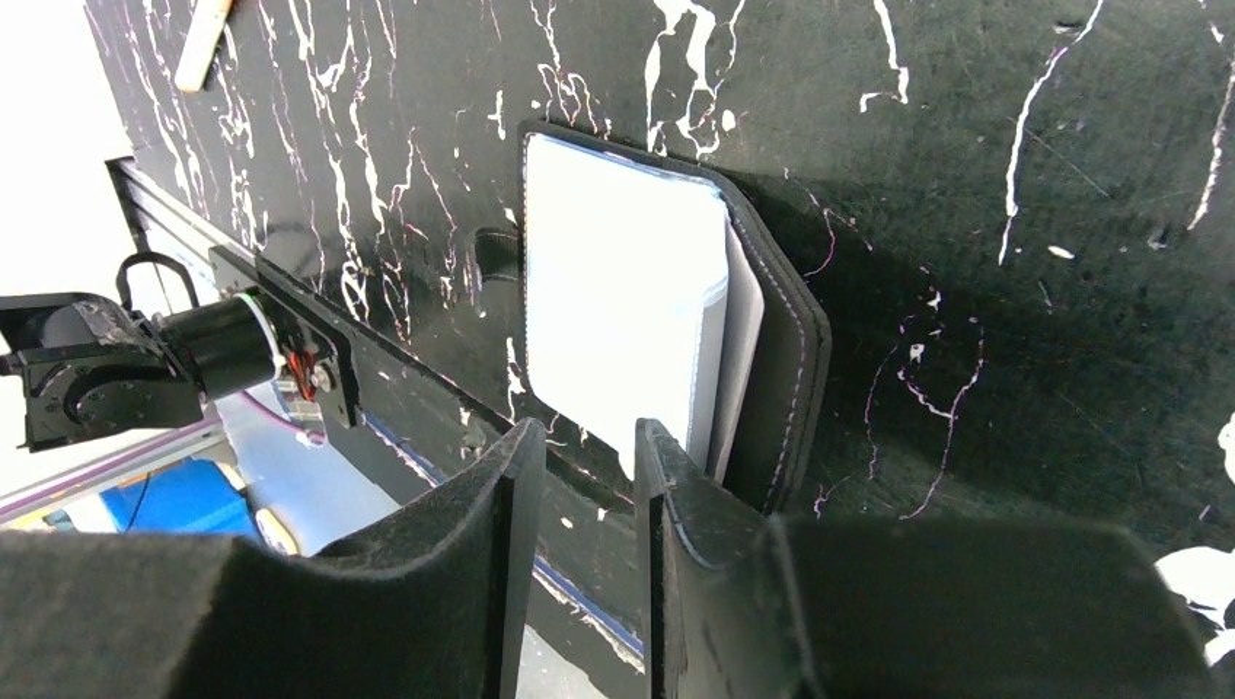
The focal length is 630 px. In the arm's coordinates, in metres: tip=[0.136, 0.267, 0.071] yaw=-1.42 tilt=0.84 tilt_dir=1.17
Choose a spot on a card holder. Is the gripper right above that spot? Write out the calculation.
Card holder: at (795, 379)
Going straight down, the gripper lands at: (688, 371)
Offset right in the image ≈ 0.031 m
Offset up in the image ≈ 0.009 m
Image right, in the arm's axes = (cos(yaw), sin(yaw)) = (cos(-1.42), sin(-1.42)) = (0.150, -0.989)
Image up, in the arm's axes = (-sin(yaw), cos(yaw)) = (0.989, 0.150)
Move = offset right * image right + offset up * image up = 0.031 * (0.150, -0.989) + 0.009 * (0.989, 0.150) = (0.014, -0.029) m
Target = tip + move = (0.136, 0.267) + (0.014, -0.029) = (0.150, 0.238) m
Distance to move = sqrt(0.014^2 + (-0.029)^2) = 0.032 m
Lined up (within 0.02 m)? 0.032 >= 0.02, so no
